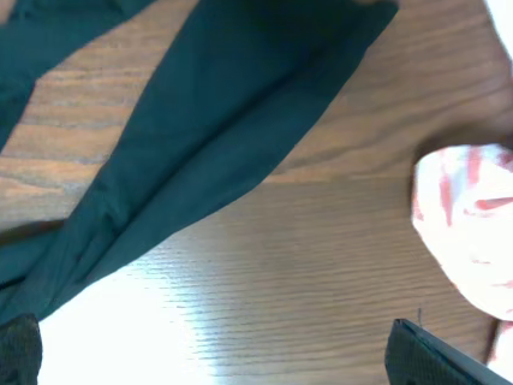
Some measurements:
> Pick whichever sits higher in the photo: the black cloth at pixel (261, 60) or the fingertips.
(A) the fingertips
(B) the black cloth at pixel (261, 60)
(B) the black cloth at pixel (261, 60)
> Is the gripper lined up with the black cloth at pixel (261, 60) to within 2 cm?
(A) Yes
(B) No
(B) No
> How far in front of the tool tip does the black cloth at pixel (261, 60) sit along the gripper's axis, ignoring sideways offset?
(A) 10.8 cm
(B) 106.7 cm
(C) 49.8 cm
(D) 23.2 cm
(D) 23.2 cm
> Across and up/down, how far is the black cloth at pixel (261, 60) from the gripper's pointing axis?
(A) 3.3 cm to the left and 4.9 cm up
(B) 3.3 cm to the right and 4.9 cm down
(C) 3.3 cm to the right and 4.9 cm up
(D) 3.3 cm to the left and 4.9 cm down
(C) 3.3 cm to the right and 4.9 cm up
